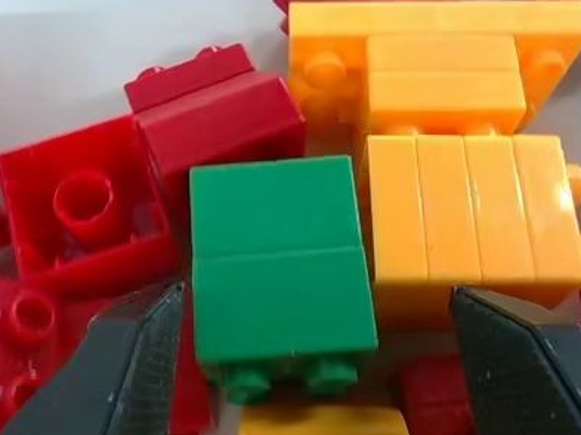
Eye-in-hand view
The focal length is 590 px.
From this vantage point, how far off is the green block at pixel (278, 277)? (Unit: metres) It's 0.100 metres away.
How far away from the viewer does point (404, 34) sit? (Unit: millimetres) I'd say 123 millimetres.
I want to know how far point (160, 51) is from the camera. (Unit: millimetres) Estimated at 157 millimetres.
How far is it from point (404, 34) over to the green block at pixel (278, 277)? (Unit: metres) Straight line: 0.058 metres.
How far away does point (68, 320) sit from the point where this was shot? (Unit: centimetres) 11.4 centimetres or so.
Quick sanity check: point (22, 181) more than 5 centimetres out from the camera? yes
